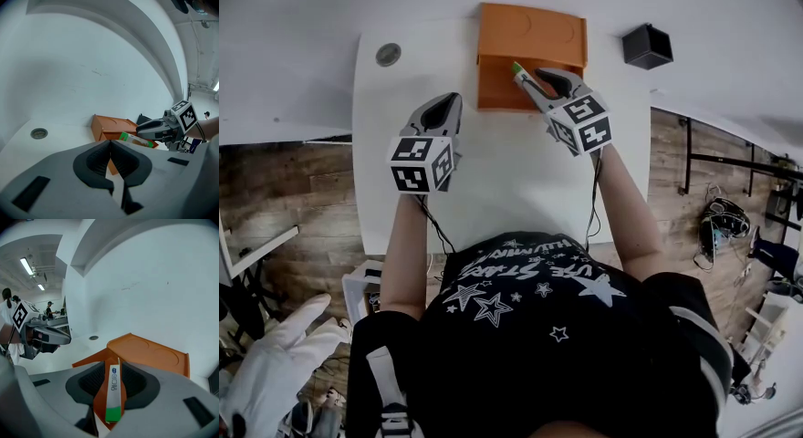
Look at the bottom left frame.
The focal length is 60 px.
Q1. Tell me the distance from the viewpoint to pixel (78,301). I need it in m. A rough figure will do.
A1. 0.58 m

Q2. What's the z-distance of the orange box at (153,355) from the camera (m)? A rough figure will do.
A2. 0.15 m

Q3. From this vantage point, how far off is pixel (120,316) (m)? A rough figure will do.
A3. 0.31 m

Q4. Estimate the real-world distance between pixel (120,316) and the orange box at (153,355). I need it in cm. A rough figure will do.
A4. 22 cm

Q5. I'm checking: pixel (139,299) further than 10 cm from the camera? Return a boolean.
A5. true

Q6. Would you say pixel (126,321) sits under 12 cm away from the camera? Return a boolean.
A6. false

